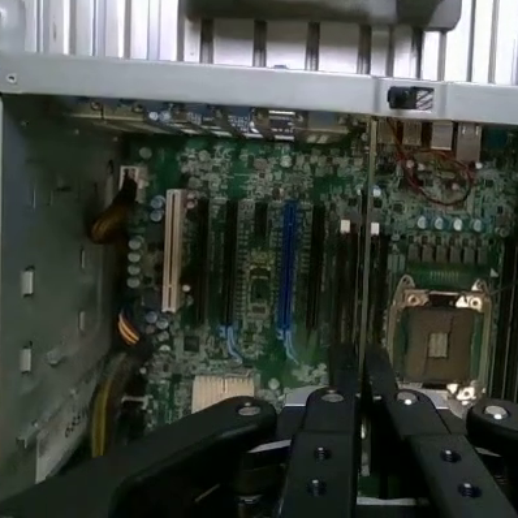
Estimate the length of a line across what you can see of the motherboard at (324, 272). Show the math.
Actual size ≈ 27.5 cm
Edges: (125, 283), (502, 263)
Size in the image = √((502 − 125)² + (283 − 263)²) = 378 px
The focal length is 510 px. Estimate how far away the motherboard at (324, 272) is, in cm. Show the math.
Depth = focal length × actual size / size in the image = 510 × 27.5 / 378 = 37.1 cm
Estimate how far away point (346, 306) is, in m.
0.38
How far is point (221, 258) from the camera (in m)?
0.37
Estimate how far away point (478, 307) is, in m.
0.38
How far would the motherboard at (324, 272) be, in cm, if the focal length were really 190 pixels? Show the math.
Depth = focal length × actual size / size in the image = 190 × 27.5 / 378 = 13.8 cm
